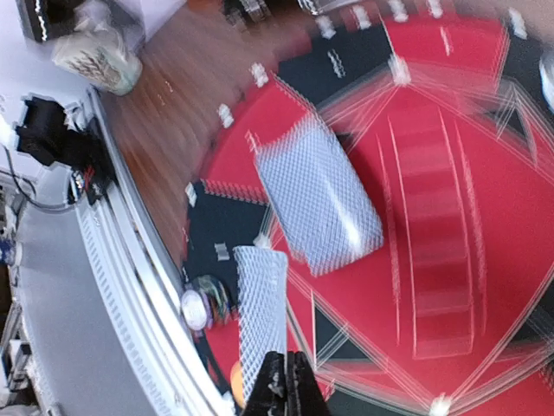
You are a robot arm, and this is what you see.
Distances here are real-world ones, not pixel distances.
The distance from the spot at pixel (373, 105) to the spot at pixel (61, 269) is 53.8cm.
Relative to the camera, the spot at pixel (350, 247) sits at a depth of 20.5cm.
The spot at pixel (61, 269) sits 41.1cm from the camera.
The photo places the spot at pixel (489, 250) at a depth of 17.7cm.
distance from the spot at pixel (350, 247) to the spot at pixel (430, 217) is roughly 6.7cm
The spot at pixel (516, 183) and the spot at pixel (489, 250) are 5.7cm apart.
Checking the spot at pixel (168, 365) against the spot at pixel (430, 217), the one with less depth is the spot at pixel (430, 217).
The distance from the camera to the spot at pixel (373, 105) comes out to 23.9cm.
